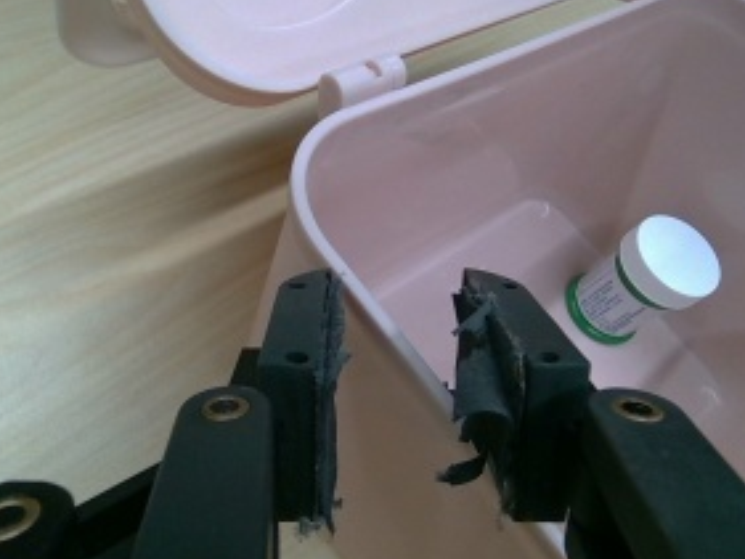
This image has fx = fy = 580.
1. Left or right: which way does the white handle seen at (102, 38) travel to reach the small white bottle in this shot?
right
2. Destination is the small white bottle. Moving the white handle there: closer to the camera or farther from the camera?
farther
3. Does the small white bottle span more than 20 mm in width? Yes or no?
yes
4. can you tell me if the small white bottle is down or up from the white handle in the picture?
down
